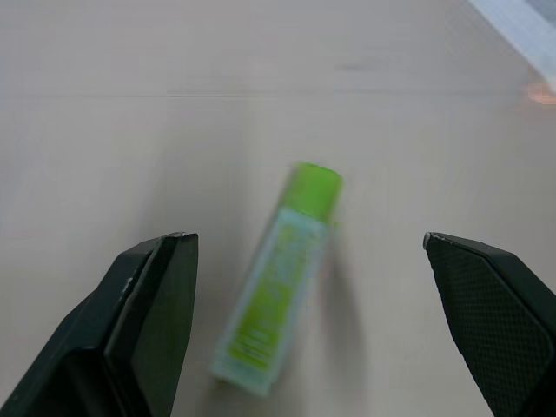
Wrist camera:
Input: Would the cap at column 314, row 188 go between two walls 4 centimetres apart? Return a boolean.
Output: True
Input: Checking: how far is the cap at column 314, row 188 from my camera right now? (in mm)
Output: 182 millimetres
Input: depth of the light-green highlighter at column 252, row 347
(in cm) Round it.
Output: 14 centimetres
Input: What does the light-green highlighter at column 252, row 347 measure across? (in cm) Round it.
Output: 3 centimetres
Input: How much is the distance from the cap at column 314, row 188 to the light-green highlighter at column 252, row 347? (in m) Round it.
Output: 0.09 metres
